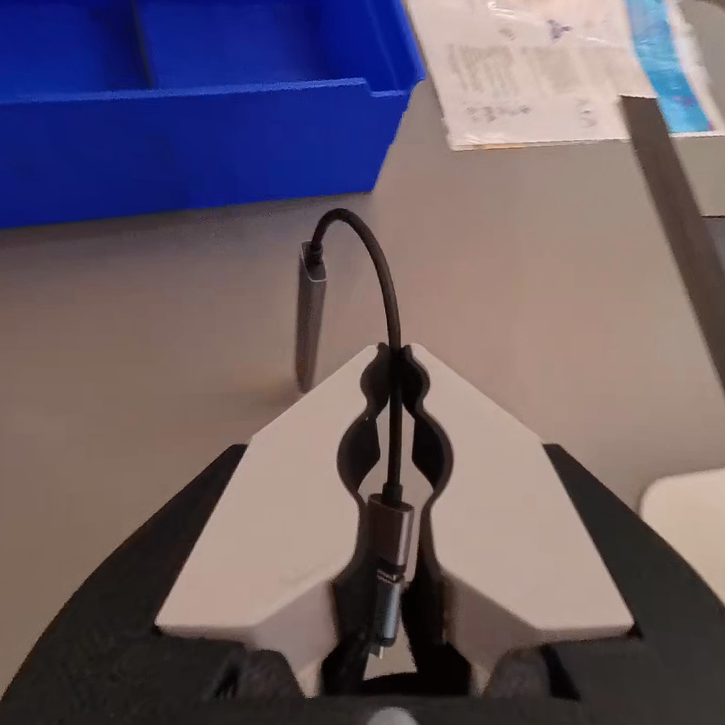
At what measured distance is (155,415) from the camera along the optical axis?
0.298 meters

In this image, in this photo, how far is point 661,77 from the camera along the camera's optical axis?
47.4 centimetres

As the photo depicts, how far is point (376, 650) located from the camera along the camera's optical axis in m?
0.145

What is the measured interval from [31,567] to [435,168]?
36.9 cm

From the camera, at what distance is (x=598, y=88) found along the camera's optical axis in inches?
17.96

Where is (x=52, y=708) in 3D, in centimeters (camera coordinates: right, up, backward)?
(-3.4, -3.9, -5.5)

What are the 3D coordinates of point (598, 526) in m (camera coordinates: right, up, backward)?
(0.038, -0.026, -0.073)

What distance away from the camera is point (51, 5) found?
39.9cm

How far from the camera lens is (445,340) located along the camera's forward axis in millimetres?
341

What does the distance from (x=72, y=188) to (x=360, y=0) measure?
0.218 metres

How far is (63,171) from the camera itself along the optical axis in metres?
0.292

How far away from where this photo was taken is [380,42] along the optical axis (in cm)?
32.5

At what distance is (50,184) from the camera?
0.981 ft

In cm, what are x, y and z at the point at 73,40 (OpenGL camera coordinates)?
(-20.2, 22.6, -39.0)
